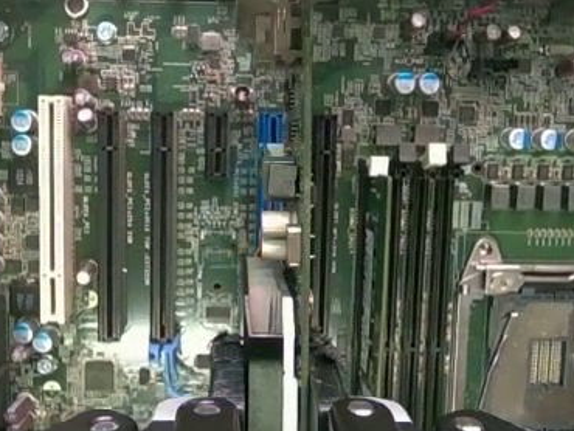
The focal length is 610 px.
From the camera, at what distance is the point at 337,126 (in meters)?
0.237

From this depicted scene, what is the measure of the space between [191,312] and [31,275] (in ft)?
0.212

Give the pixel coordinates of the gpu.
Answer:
(266, 326)

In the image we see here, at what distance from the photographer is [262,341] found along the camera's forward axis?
13.4cm

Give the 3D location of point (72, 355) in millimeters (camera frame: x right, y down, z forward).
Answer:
(-86, 56, 242)

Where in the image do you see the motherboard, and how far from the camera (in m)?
(208,68), 0.230 m

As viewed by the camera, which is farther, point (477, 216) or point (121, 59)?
point (477, 216)

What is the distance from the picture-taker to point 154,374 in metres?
0.248

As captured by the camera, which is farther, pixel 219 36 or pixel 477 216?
pixel 477 216

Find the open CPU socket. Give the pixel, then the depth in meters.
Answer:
(549, 349), 0.263 meters

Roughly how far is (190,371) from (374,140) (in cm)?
11.8

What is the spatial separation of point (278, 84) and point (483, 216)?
9.7cm

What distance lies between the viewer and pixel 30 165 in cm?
22.6

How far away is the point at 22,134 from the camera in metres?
0.222

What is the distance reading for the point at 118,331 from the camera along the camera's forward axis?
24.0cm

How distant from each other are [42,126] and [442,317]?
172 millimetres

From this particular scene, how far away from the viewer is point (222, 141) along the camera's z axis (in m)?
0.227

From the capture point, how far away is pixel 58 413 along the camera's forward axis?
9.66 inches

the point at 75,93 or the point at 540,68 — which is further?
the point at 540,68

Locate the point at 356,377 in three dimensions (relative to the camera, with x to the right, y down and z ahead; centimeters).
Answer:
(2.7, 6.5, 25.4)
